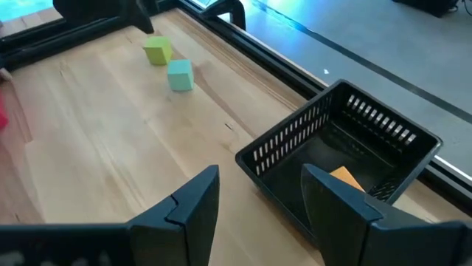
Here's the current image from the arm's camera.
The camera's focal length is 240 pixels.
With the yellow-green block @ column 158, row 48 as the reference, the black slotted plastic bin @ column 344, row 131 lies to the right in the picture.
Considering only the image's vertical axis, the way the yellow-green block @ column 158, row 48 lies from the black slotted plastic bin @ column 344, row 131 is up.
